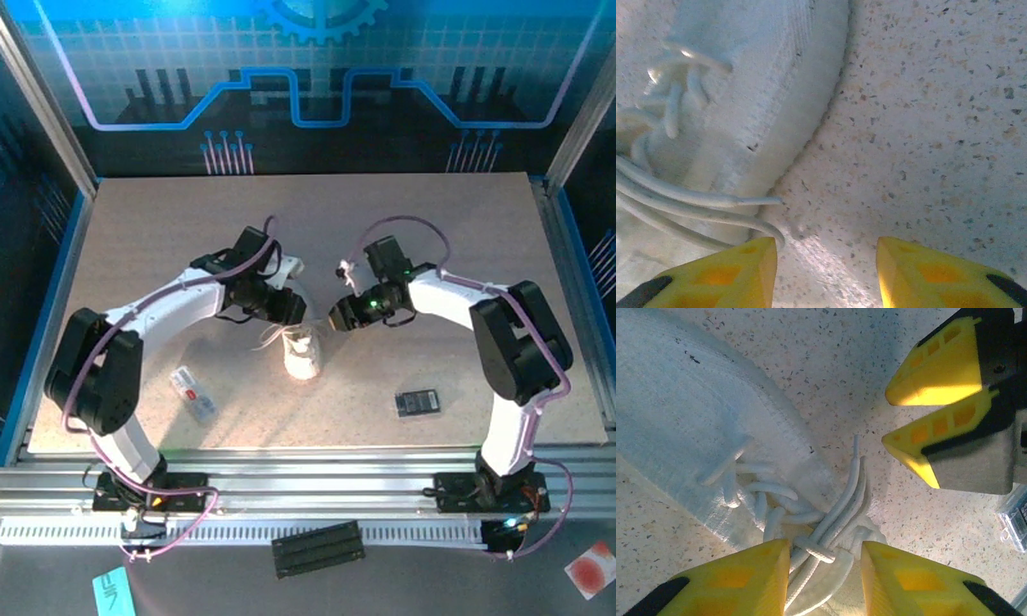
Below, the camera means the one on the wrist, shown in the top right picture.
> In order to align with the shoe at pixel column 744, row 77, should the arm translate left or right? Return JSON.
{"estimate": "left"}
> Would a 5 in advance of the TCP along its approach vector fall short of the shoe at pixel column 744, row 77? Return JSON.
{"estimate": false}
